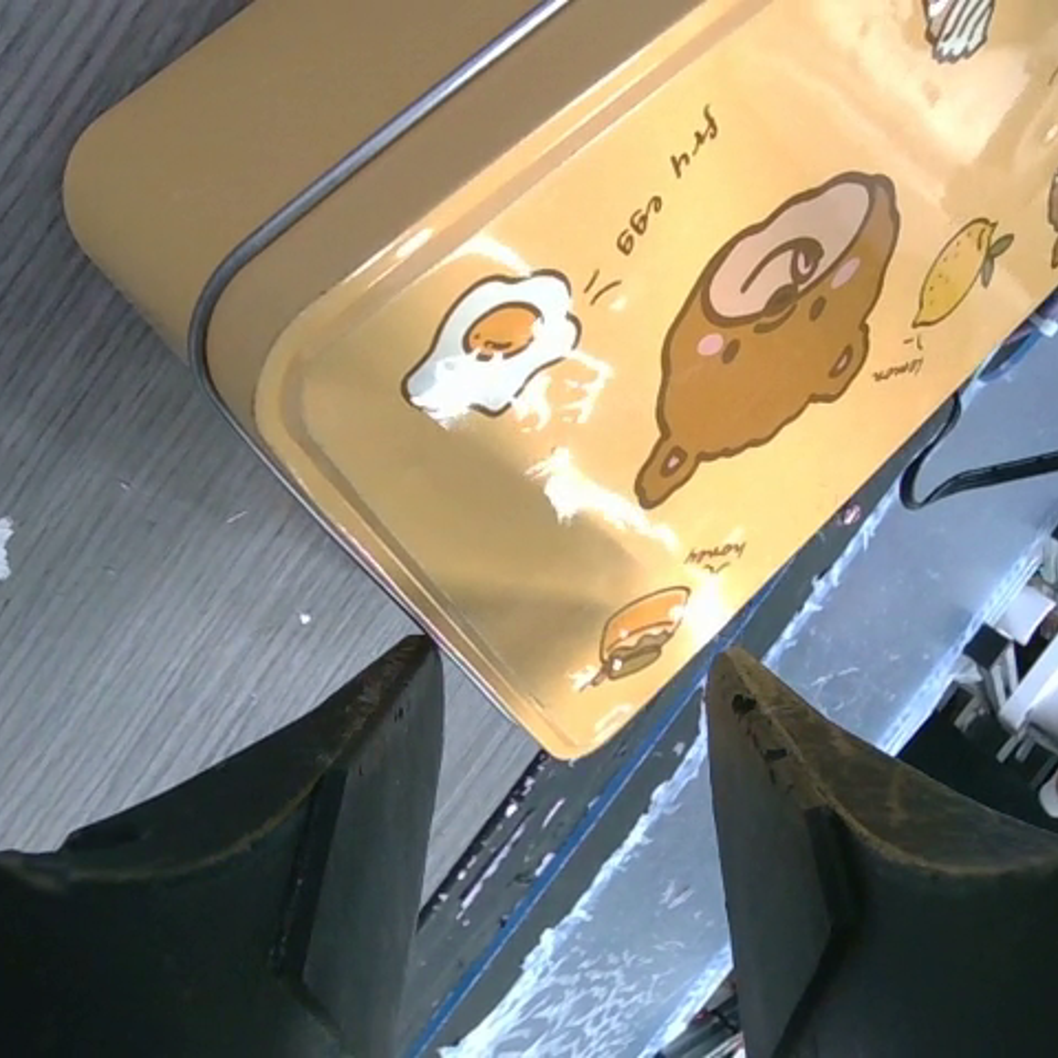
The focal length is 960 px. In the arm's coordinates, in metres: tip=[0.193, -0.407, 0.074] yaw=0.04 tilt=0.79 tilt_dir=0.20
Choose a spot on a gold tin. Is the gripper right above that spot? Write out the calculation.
Gold tin: at (673, 230)
Where the gripper would land: (570, 649)
Gap right in the picture ≈ 0.017 m
Gap up in the picture ≈ 0.064 m
Picture right, in the arm's axes = (cos(yaw), sin(yaw)) = (cos(0.04), sin(0.04)) = (0.999, 0.040)
Picture up, in the arm's axes = (-sin(yaw), cos(yaw)) = (-0.040, 0.999)
Move = gap right × picture right + gap up × picture up = 0.017 × (0.999, 0.040) + 0.064 × (-0.040, 0.999) = (0.014, 0.065) m
Goal = tip + move = (0.193, -0.407) + (0.014, 0.065) = (0.207, -0.342) m
Distance to move = √(0.014² + 0.065²) = 0.066 m
Lined up (within 0.02 m)? 0.066 ≥ 0.02, so no
